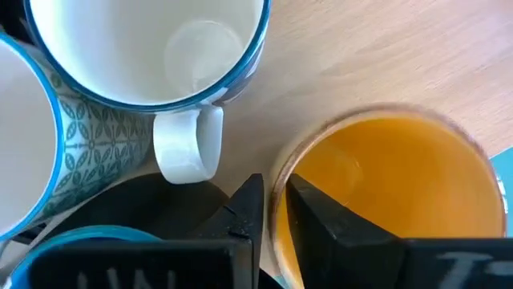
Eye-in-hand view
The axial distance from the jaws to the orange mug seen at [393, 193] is 3.5 cm.
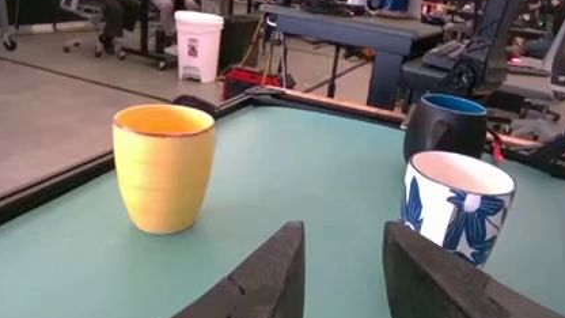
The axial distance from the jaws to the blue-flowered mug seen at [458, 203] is 18.6 cm.
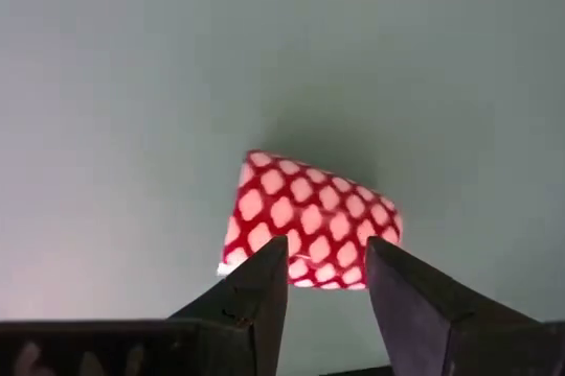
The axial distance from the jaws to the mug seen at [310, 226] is 7.6 cm.
